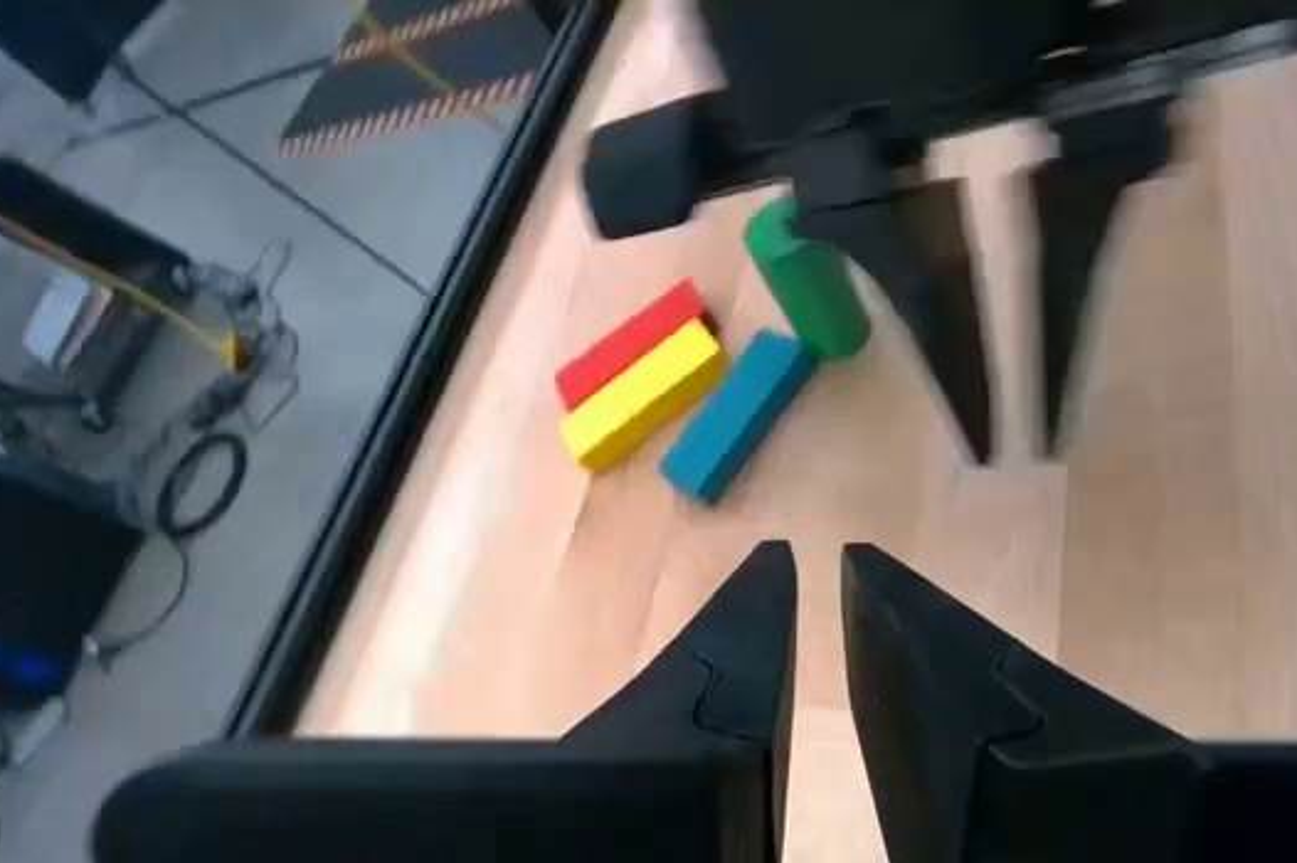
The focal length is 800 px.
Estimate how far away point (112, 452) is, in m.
2.305
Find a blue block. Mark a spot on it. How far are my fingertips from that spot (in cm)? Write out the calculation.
Where the fingertips would meet: pixel (812, 591), depth ≈ 11.0 cm
Blue block: pixel (773, 368), depth ≈ 31.1 cm
Forward = object depth - fingertip depth = 31.1 - 11.0 = 20.1 cm
Right of the fingertips ≈ 0.3 cm
Down from the fingertips ≈ -5.1 cm
Distance = √(forward² + right² + down²) = √(20.1² + 0.3² + (-5.1)²) = 20.7 cm
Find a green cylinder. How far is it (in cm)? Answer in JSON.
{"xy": [800, 267], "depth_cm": 27.7}
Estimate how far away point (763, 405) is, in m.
0.305
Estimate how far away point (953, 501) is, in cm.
26.9
